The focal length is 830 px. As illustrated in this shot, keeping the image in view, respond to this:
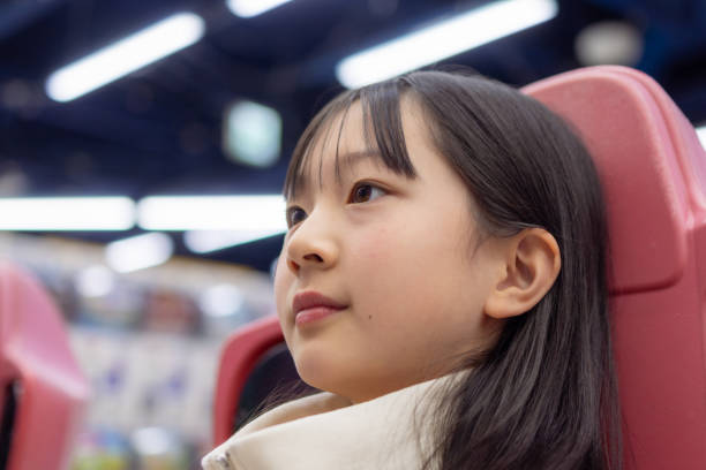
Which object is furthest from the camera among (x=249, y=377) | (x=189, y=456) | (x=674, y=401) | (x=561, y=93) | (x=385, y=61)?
(x=385, y=61)

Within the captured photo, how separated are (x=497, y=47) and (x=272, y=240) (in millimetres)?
3900

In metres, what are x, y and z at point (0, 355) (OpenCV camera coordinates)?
(-0.56, 0.19, 1.31)

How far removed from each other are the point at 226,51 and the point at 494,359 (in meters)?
4.34

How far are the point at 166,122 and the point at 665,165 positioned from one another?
16.6ft

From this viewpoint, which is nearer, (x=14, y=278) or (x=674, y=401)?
(x=674, y=401)

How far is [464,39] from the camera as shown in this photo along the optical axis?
3693mm

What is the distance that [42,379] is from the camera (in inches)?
51.8

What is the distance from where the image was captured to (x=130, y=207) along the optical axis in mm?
6223

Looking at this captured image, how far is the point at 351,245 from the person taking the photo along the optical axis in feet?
2.44

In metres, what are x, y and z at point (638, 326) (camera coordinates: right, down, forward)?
(0.26, 0.09, 0.77)

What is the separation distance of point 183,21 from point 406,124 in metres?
3.22

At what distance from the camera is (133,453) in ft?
8.61

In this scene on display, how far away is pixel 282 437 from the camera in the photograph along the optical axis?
2.25 ft

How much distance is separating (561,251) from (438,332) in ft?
0.48

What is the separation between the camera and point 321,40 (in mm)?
4691

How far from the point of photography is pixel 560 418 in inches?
28.1

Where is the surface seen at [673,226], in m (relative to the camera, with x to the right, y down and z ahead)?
(0.29, -0.01, 0.76)

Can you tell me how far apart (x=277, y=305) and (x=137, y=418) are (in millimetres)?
2344

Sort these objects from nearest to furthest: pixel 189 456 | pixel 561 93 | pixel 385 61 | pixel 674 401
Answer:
1. pixel 674 401
2. pixel 561 93
3. pixel 189 456
4. pixel 385 61

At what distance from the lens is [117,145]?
233 inches

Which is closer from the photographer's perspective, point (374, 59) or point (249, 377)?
point (249, 377)

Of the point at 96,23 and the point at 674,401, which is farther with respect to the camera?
the point at 96,23
